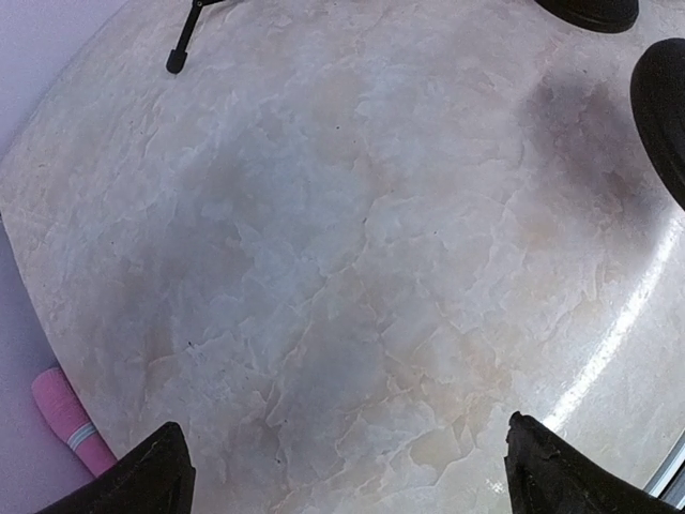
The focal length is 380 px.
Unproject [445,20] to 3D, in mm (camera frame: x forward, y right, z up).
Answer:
(251, 80, 186)

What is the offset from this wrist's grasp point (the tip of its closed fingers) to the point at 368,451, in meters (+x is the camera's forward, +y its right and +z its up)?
(0.103, 0.013, -0.060)

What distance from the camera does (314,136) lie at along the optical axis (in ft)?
0.81

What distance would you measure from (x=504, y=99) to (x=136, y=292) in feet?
0.97

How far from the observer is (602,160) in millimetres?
204

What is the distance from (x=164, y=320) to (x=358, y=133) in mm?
184

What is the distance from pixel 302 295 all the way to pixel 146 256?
0.421ft

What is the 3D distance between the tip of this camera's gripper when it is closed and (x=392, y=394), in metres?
0.11

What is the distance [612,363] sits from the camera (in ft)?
0.58

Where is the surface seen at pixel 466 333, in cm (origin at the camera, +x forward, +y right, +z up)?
(20.2, 6.8, -4.2)

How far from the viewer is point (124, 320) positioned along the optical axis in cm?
24.9

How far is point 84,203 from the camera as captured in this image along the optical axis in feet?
0.94

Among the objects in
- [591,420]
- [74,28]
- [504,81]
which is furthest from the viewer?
[74,28]

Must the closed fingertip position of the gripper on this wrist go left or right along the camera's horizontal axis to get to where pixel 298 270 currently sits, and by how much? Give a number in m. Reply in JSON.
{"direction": "left", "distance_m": 0.029}

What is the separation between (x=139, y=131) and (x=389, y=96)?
21.6cm

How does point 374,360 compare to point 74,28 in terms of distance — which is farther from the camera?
point 74,28

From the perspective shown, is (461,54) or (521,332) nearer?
(521,332)

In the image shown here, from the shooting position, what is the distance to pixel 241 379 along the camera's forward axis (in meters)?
0.22

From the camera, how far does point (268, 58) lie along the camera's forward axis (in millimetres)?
275

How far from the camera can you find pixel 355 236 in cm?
22.7

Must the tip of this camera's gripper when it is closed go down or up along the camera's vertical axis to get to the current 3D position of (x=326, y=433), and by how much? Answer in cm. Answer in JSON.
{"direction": "down", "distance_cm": 5.1}

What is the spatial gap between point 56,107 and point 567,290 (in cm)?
53.6

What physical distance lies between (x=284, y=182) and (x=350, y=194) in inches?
1.82

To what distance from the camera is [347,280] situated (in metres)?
0.22

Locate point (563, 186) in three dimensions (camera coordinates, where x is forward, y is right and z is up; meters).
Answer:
(0.207, 0.137, 0.044)

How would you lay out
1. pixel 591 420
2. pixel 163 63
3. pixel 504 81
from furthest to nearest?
pixel 163 63 > pixel 504 81 > pixel 591 420
